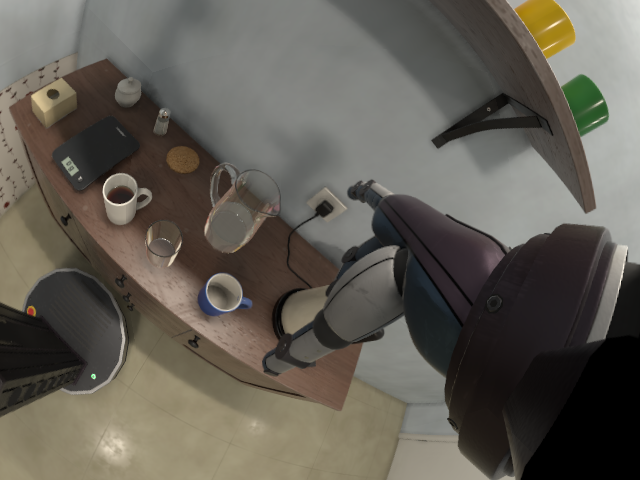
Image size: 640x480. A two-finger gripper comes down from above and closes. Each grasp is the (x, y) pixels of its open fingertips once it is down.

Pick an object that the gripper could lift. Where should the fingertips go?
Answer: [[129, 192], [136, 218]]

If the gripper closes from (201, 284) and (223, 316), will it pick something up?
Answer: Yes

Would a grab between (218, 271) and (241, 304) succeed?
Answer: Yes

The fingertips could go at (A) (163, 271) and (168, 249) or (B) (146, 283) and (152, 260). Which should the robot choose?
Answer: A

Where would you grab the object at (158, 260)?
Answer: [[142, 251], [175, 265]]

